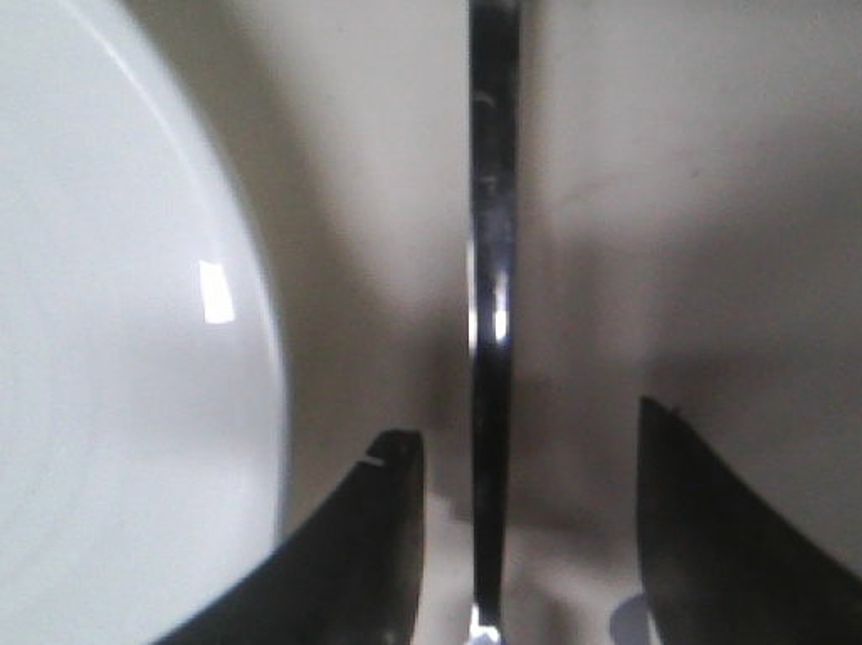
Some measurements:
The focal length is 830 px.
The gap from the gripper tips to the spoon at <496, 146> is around 5.0 cm.
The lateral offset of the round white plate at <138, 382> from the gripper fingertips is 6.4 cm to the left.
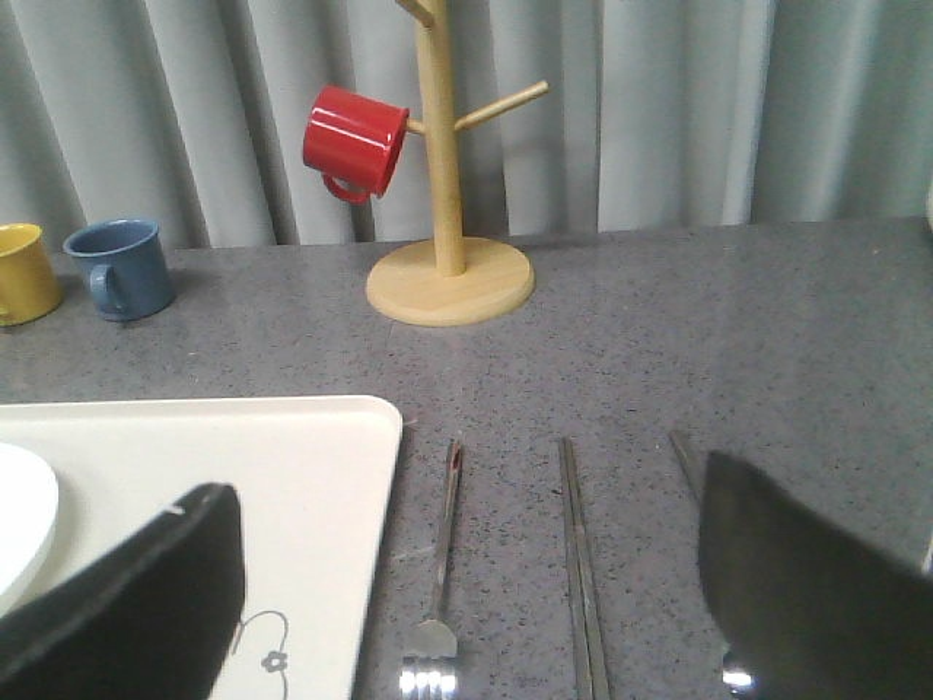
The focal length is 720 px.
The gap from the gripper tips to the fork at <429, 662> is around 24.5 cm.
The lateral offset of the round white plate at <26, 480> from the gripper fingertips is 26.5 cm to the left.
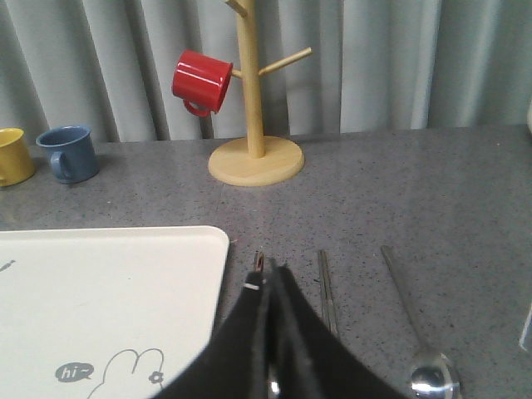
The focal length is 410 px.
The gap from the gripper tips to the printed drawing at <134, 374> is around 27.4 cm.
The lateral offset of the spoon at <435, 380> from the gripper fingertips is 12.6 cm to the right.
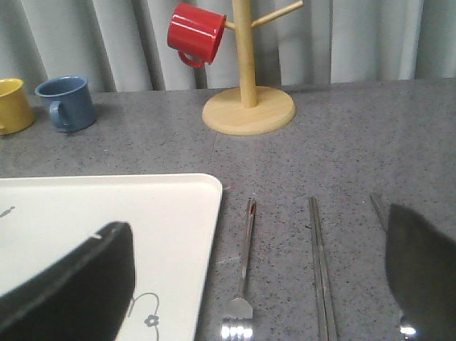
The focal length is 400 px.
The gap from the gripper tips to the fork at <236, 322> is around 24.3 cm.
